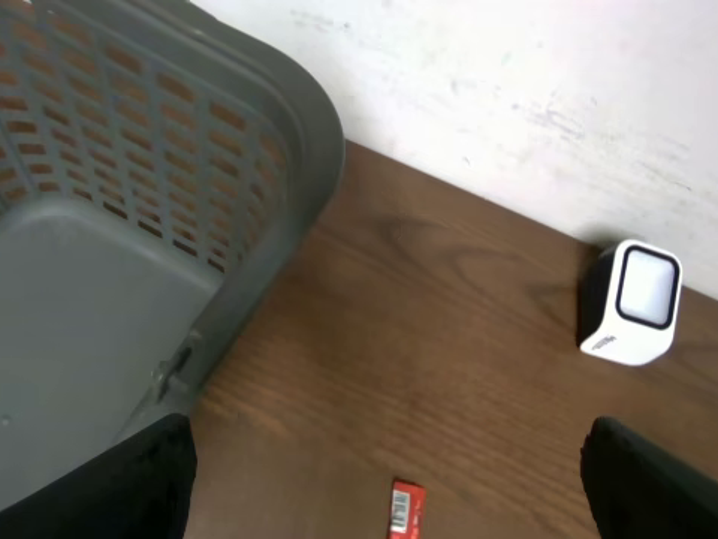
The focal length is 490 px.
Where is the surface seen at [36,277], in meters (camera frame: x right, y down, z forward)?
(-0.298, 0.008, 0.464)

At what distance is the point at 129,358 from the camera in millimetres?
451

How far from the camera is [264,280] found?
0.23 meters

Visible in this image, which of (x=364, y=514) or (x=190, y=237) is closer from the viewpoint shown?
(x=364, y=514)

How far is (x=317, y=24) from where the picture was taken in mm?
490

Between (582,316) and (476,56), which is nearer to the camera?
(476,56)

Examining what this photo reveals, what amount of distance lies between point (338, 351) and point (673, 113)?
39.3cm

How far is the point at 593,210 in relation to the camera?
57.5 cm

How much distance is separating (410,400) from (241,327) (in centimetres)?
29.5

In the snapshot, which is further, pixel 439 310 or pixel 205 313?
pixel 439 310

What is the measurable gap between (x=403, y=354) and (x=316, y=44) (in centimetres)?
33.6

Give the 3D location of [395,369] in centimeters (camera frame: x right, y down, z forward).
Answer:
(3.8, 10.1, 49.4)

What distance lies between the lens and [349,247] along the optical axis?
0.54 meters

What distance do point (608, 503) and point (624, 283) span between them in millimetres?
493

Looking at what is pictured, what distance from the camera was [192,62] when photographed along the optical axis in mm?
279

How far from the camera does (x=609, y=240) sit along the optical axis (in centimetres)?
60.9

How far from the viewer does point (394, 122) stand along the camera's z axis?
0.56 metres
